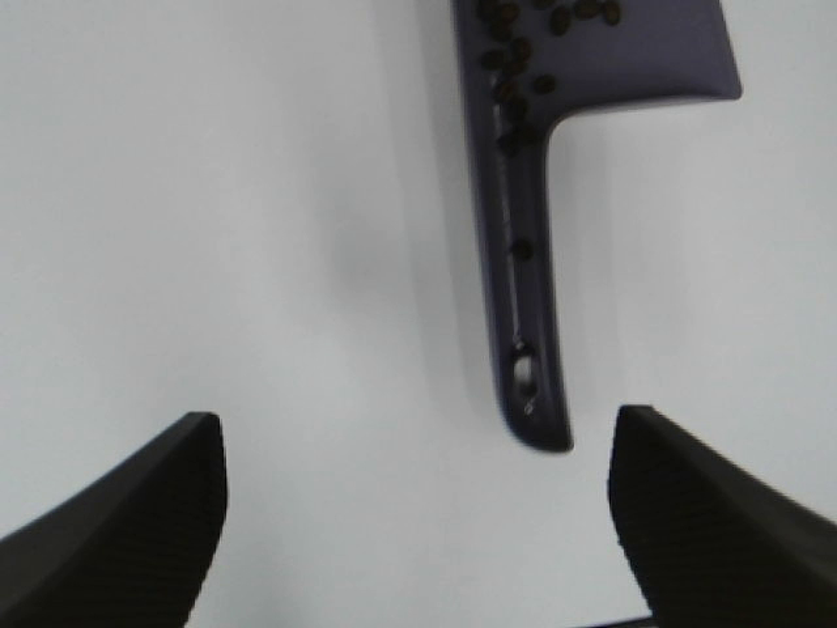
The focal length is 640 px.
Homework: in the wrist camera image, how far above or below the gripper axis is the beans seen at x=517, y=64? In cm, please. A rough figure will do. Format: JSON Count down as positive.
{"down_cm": -6}
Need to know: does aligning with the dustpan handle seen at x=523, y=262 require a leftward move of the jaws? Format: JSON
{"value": false}
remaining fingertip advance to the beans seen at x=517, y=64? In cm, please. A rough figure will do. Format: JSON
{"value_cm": 18}
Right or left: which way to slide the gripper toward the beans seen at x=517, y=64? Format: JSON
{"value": "right"}
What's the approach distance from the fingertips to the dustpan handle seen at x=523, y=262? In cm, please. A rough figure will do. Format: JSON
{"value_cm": 16}
